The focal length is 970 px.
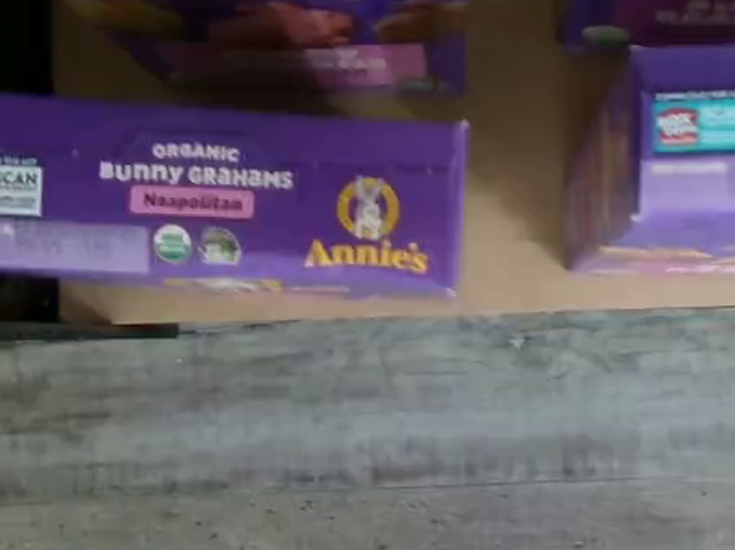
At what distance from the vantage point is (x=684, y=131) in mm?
243

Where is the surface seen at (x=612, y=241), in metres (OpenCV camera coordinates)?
(0.076, -0.010, 0.300)

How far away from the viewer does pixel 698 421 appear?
1.630 ft

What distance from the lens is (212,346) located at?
53.2 centimetres

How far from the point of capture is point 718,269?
0.375 metres

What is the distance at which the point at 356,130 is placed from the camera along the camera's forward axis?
0.252 m

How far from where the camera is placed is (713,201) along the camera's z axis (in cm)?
24.3

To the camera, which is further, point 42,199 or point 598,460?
point 598,460

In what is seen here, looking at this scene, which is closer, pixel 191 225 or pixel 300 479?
pixel 191 225

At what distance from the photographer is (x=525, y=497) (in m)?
0.504

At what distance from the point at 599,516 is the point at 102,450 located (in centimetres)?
26.6

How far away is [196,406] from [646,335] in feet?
0.796

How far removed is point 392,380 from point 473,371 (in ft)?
0.143

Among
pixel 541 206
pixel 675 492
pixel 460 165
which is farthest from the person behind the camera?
pixel 675 492

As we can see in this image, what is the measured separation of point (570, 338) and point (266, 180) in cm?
29.5

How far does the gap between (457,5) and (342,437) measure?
263 mm

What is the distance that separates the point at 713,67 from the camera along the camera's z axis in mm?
245

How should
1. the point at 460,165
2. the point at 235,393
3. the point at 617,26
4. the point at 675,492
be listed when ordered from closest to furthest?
1. the point at 460,165
2. the point at 617,26
3. the point at 675,492
4. the point at 235,393

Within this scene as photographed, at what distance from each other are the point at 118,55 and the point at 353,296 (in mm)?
193

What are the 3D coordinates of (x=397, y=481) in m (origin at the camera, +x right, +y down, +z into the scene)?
(0.016, 0.109, 0.513)

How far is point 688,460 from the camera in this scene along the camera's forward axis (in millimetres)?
495

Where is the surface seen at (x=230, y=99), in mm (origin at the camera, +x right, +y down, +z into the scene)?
(-64, -82, 462)

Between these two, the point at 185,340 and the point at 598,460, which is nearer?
the point at 598,460
